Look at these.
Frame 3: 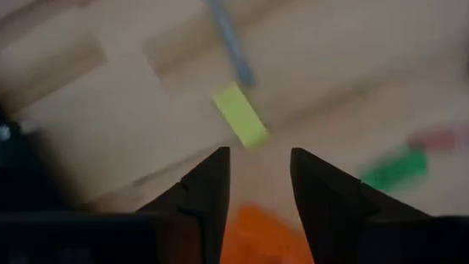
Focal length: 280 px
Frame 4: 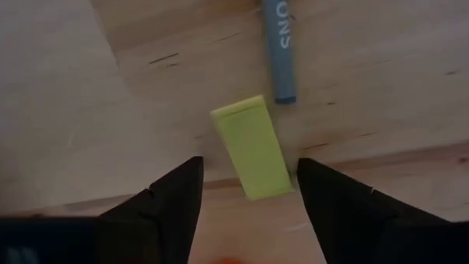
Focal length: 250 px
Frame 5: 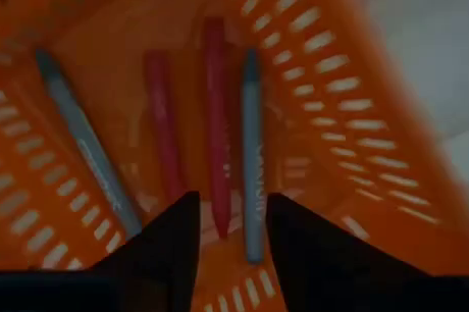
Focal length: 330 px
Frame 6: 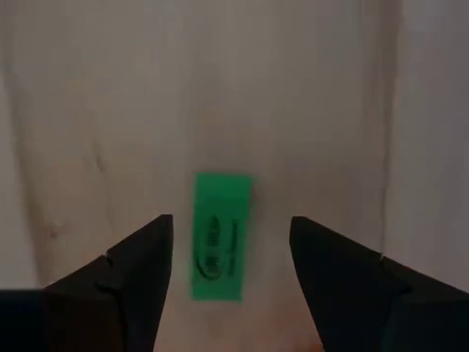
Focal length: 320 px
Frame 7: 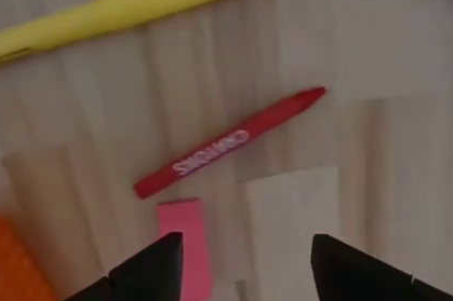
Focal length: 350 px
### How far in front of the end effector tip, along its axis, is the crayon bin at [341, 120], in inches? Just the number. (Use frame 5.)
0.3

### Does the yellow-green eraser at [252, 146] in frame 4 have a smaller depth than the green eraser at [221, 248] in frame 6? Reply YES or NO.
YES

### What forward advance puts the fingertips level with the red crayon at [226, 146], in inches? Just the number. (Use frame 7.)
1.8

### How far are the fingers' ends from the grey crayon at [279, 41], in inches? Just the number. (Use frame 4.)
2.1

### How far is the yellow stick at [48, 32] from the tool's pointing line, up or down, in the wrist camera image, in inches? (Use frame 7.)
up by 2.6

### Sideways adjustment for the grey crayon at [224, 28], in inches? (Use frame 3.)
left by 0.8

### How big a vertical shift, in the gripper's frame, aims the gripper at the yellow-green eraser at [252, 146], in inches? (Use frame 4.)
up by 0.5

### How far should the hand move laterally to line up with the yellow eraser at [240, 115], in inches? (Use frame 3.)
left by 0.4

